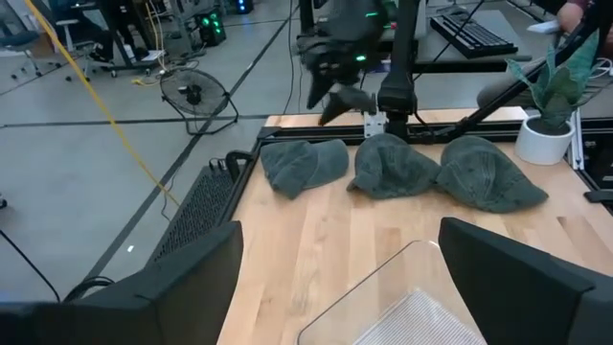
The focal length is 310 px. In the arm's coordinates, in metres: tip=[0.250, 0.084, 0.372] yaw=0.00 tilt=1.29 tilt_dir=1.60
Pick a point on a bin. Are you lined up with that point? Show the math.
Bin: at (402, 311)
Spot straight below the gripper: below the image
Error right in the image ≈ 0.083 m
Error up in the image ≈ 0.179 m
Image right, in the arm's axes = (cos(yaw), sin(yaw)) = (cos(0.00), sin(0.00)) = (1.000, 0.000)
Image up, in the arm's axes = (-sin(yaw), cos(yaw)) = (0.000, 1.000)
Move = error right × image right + error up × image up = 0.083 × (1.000, 0.000) + 0.179 × (0.000, 1.000) = (0.083, 0.179) m
New position = tip + move = (0.250, 0.084) + (0.083, 0.179) = (0.333, 0.263) m
Length of the move = √(0.083² + 0.179²) = 0.197 m
Lined up (within 0.02 m)? 0.197 ≥ 0.02, so no
